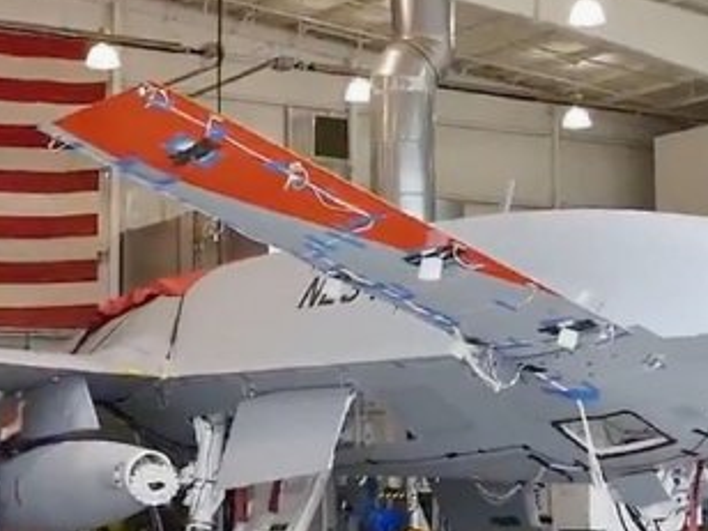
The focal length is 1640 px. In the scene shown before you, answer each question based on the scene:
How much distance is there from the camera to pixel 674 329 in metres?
7.88

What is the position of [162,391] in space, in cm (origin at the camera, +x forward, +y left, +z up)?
(1106, 130, -85)

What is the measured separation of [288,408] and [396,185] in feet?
15.2

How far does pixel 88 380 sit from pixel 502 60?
43.3 ft

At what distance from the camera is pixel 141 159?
6.76 meters

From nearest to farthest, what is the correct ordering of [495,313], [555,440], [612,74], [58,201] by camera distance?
[495,313] < [555,440] < [58,201] < [612,74]

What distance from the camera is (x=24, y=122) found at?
19.2 m

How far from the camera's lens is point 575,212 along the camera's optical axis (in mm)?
8682

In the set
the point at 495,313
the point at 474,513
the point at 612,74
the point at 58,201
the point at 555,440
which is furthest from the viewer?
the point at 612,74

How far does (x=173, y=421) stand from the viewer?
11529 millimetres

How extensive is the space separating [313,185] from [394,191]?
7.62 meters

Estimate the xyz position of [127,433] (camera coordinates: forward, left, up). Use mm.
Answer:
(12181, 1684, -1247)

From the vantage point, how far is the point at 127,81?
2089cm

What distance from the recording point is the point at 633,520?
9341 millimetres

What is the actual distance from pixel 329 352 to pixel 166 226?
32.7 ft

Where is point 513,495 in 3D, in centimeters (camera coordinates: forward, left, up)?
(1116, -109, -156)

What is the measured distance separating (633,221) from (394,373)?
5.76 ft

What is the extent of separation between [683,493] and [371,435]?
1984 millimetres

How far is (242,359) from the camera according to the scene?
400 inches

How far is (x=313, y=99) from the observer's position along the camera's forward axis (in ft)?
74.7

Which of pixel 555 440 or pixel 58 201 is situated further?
pixel 58 201

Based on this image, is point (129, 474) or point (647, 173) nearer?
point (129, 474)

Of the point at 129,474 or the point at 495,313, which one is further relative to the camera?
the point at 129,474
